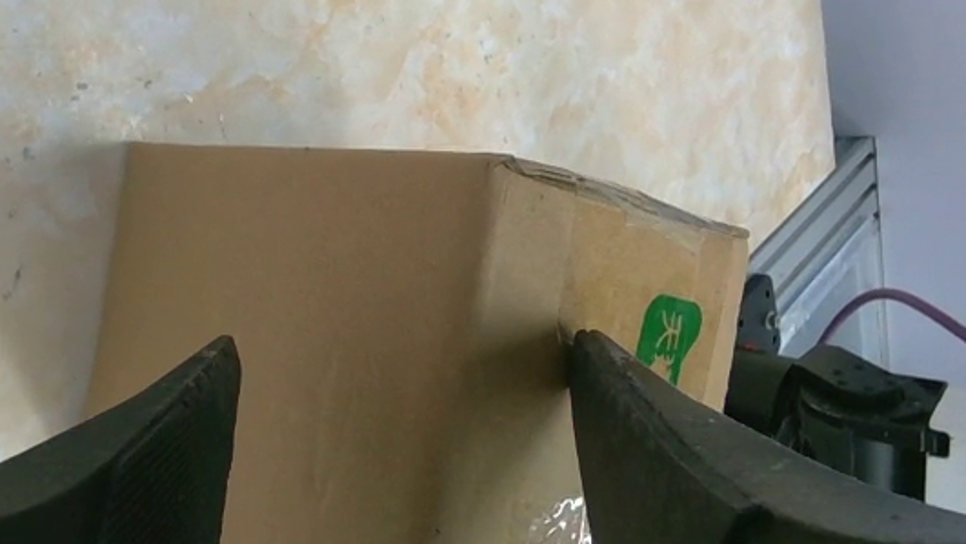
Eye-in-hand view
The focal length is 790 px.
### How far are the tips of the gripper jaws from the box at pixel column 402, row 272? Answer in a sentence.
The separation between the fingertips and the box measures 1.6 cm.

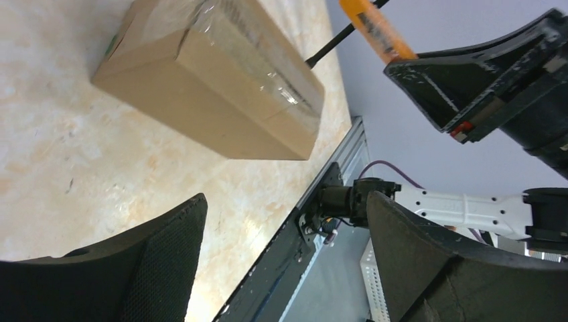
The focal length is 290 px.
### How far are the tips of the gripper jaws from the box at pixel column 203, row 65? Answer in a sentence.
The separation between the fingertips and the box measures 10.9 cm.

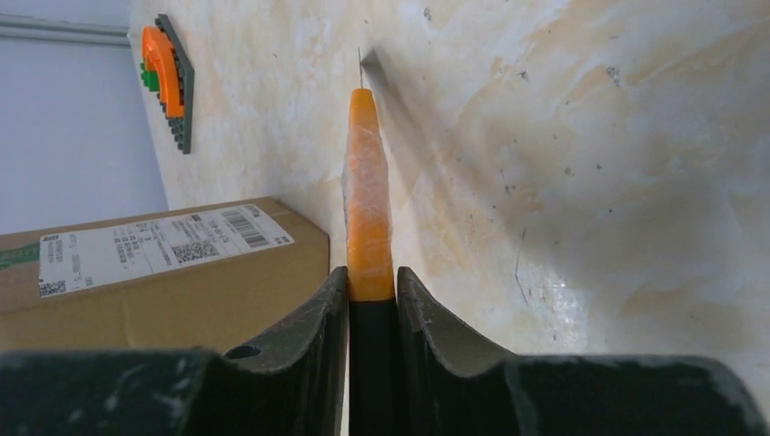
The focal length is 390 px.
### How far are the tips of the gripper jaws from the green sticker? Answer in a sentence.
The separation between the fingertips and the green sticker measures 20.3 cm.

